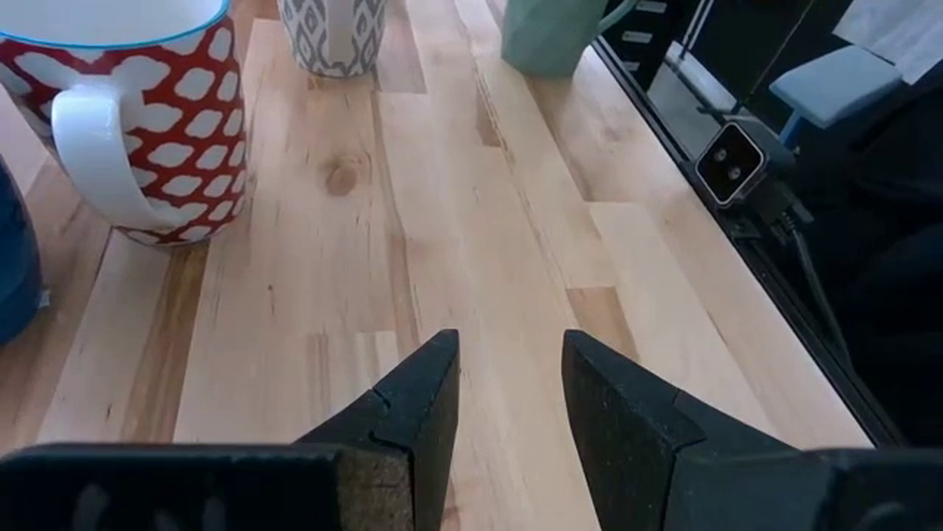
Is the white handle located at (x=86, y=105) located left or right of the gripper in the camera view? left
Advancing 2 inches: do the gripper fingertips pass the red-and-white patterned mug? no
Which way in the frame, right or left, does the red-and-white patterned mug need to be nudged to align with the gripper? right
